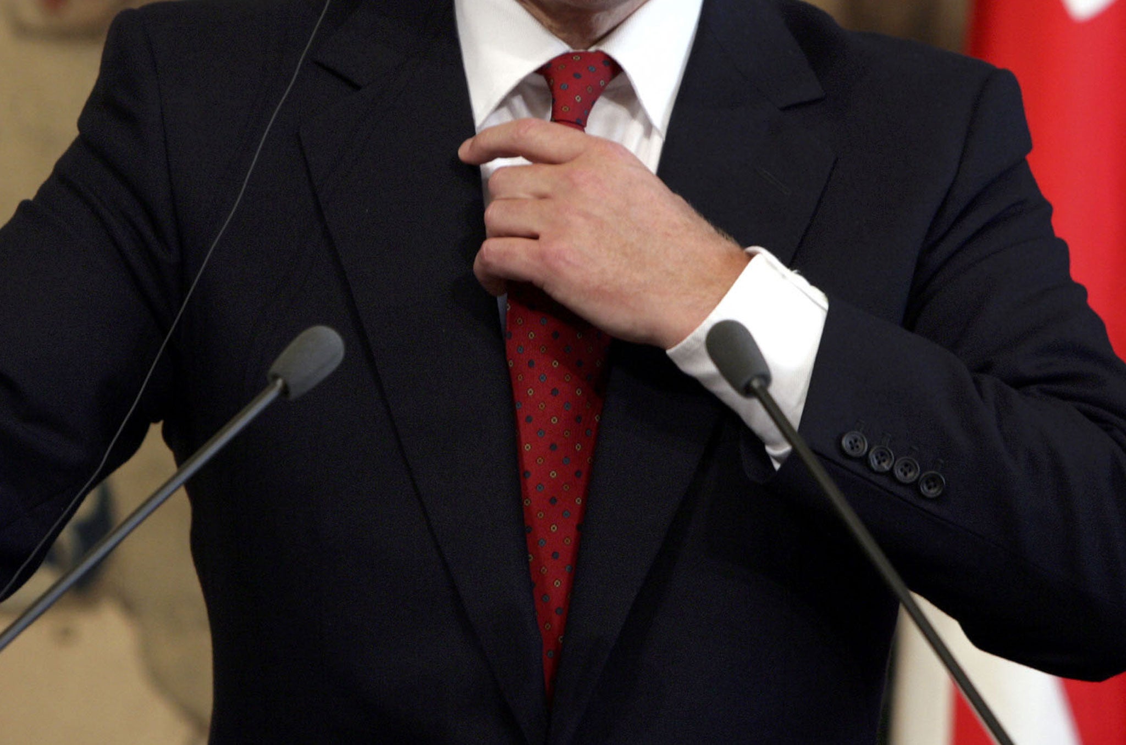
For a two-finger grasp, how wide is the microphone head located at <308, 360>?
1.9 centimetres.

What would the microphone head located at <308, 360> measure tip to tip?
3.1 centimetres.

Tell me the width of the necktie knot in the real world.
4.0 centimetres.

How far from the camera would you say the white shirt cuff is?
82.4 centimetres.

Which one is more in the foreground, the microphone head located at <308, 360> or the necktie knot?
The microphone head.

